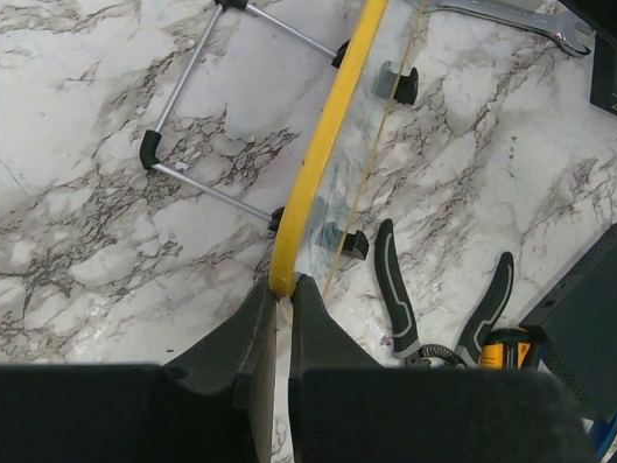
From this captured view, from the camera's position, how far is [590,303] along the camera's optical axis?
0.38m

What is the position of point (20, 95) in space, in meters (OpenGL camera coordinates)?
(-0.186, 0.088, -0.292)

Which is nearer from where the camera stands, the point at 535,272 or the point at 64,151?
the point at 64,151

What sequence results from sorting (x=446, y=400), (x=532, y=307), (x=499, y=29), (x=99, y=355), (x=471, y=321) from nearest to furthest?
1. (x=446, y=400)
2. (x=99, y=355)
3. (x=471, y=321)
4. (x=532, y=307)
5. (x=499, y=29)

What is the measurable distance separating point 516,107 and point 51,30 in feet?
1.27

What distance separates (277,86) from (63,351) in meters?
0.23

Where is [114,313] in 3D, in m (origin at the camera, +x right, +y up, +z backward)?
(-0.122, -0.052, -0.288)

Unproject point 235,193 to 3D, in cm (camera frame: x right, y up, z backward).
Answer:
(-5.2, 2.7, -32.5)

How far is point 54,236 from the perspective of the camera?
0.28 m

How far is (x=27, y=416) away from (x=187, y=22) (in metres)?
0.35

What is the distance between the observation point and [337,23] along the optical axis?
0.38 metres

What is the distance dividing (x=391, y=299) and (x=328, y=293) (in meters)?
0.05

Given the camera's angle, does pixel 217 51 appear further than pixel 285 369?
Yes

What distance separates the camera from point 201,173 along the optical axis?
0.32m

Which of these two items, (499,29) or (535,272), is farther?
(499,29)

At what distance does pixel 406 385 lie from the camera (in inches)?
1.32

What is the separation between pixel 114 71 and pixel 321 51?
0.16 meters

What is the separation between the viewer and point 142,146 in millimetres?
302

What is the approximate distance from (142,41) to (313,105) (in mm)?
132

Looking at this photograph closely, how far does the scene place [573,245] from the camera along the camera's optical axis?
41.7 centimetres

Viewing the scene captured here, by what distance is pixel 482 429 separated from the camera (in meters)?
0.03

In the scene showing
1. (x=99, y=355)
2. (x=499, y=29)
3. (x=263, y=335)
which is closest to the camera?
(x=263, y=335)

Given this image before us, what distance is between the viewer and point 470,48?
0.42 m
